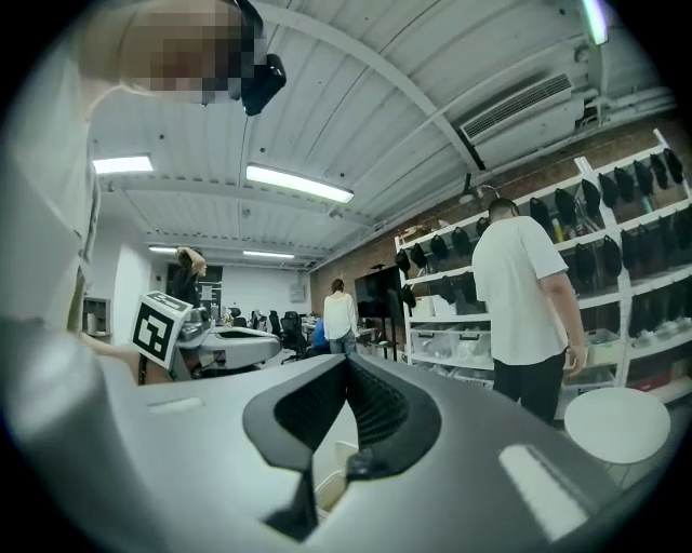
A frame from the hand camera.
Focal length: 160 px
Which of the point at (255, 176) or the point at (245, 233) is the shorter distance from the camera? Reply in plain English.
That's the point at (255, 176).

Find the depth of the point at (273, 325). Answer in centimetres. Reply in plain English.
Maybe 472 centimetres.

Could you work out the distance between the point at (255, 176) and the point at (227, 201), in centimetres? Reply in plain English.
Estimated: 132 centimetres.

Nearer to camera: the point at (224, 237), or the point at (227, 201)? Reply in plain English.
the point at (227, 201)

Pick the nearer of the point at (403, 212) and the point at (213, 252). Reply in plain English.
The point at (403, 212) is closer.

